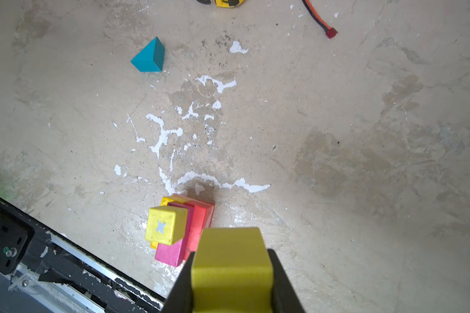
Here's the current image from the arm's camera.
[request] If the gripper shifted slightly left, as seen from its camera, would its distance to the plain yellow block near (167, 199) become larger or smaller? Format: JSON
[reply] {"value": "smaller"}
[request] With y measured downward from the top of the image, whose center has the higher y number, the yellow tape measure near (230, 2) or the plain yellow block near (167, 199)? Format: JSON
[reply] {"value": "the plain yellow block"}
